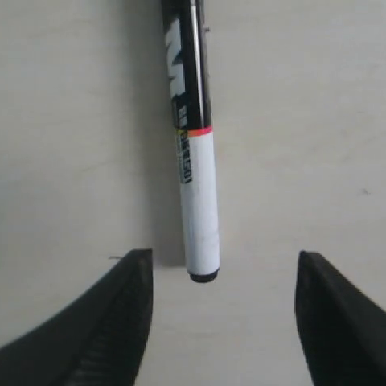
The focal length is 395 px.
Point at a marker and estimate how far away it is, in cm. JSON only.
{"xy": [199, 208], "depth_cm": 15.8}
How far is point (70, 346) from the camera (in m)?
0.07
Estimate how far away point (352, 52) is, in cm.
15.7
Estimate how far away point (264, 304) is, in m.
0.20
